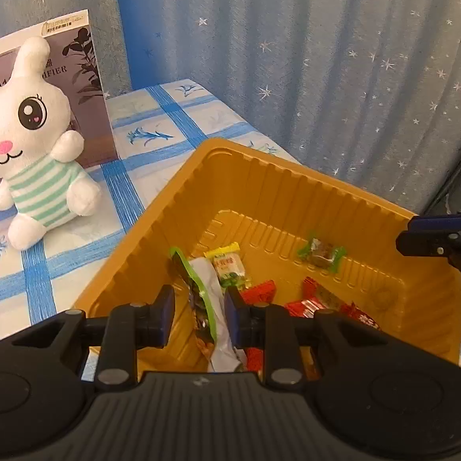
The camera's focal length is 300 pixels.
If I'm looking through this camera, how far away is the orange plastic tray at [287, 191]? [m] That's 0.27 metres.
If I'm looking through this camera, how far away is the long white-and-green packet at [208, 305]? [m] That's 0.21 metres.
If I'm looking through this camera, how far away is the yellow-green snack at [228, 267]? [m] That's 0.25 metres.
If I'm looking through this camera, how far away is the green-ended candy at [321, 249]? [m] That's 0.26 metres.
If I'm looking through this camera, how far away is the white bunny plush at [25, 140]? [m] That's 0.22 metres.
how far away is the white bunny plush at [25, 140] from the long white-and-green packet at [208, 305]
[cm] It's about 21 centimetres.
